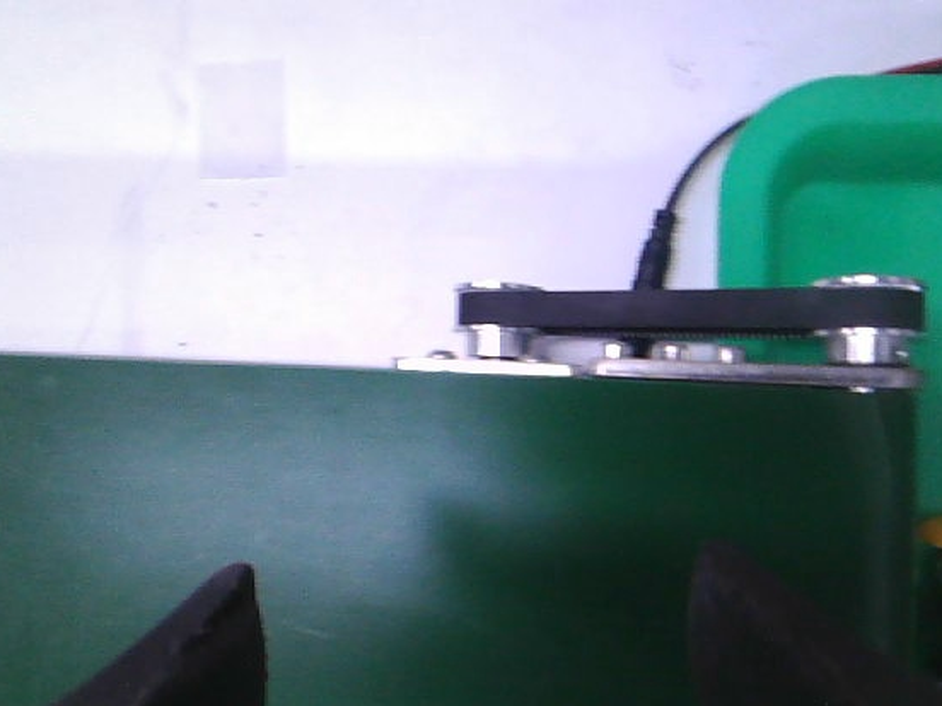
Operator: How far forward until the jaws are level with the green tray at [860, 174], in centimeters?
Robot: 17.4cm.
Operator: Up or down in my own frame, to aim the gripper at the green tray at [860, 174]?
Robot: Up.
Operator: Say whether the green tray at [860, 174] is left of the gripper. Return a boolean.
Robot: False
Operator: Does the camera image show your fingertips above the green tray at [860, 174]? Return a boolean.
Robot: False.
